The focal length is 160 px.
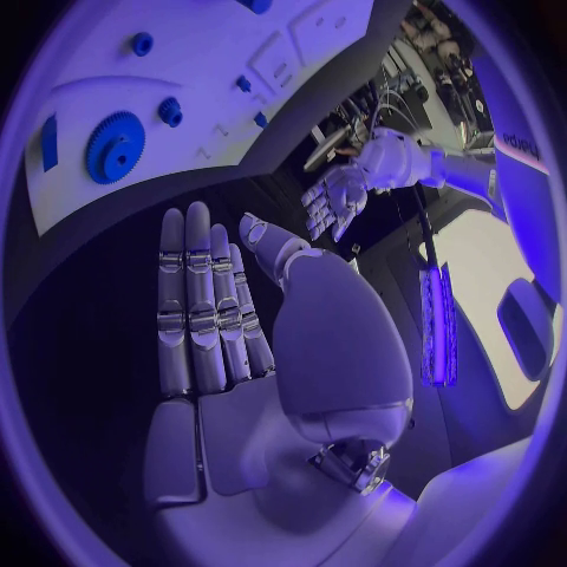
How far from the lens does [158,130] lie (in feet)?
0.35

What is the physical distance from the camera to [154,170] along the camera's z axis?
14.5 cm

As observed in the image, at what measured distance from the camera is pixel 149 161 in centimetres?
12.6
